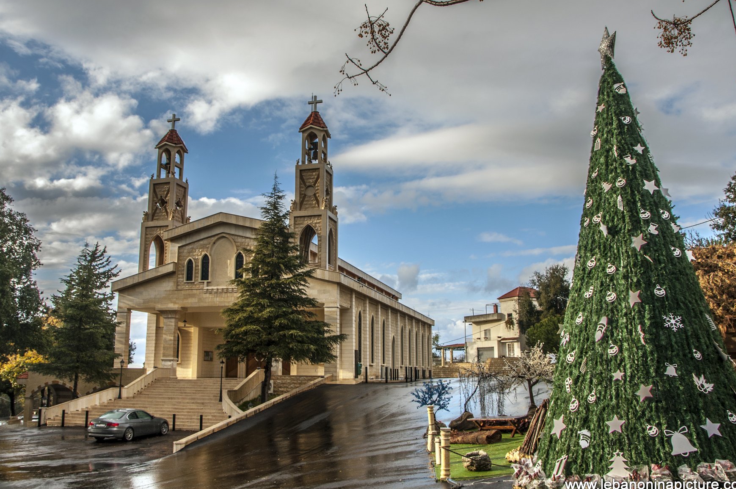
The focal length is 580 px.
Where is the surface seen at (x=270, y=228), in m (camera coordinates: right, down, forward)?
(-5.02, -0.83, 29.73)

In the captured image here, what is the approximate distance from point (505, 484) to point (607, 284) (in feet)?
12.1

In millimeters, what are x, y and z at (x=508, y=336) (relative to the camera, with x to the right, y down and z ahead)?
(15043, 9839, 63267)

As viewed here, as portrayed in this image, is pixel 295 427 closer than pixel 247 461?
No

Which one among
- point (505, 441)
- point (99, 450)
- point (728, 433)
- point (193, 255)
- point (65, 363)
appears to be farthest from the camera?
point (193, 255)

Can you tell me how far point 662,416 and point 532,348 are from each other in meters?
11.7

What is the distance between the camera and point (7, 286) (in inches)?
1458

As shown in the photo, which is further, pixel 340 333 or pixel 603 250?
pixel 340 333

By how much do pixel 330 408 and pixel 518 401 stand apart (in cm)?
759

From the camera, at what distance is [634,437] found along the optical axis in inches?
303

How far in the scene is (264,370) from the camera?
29.8 metres

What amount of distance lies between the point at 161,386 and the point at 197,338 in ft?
25.3

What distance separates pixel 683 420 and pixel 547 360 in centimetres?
983

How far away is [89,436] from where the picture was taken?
24124 mm

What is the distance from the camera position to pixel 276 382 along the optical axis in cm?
3308

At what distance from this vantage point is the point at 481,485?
9.78 m

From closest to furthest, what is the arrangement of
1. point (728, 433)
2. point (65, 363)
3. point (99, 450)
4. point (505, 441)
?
point (728, 433)
point (505, 441)
point (99, 450)
point (65, 363)

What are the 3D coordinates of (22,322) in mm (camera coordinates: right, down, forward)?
(-24263, 5490, 40320)

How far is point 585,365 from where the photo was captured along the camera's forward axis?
8313 millimetres

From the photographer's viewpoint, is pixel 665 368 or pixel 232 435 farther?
pixel 232 435

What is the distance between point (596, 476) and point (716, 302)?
627 cm

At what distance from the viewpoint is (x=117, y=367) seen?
40182mm

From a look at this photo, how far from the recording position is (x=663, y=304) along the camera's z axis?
8.17 metres
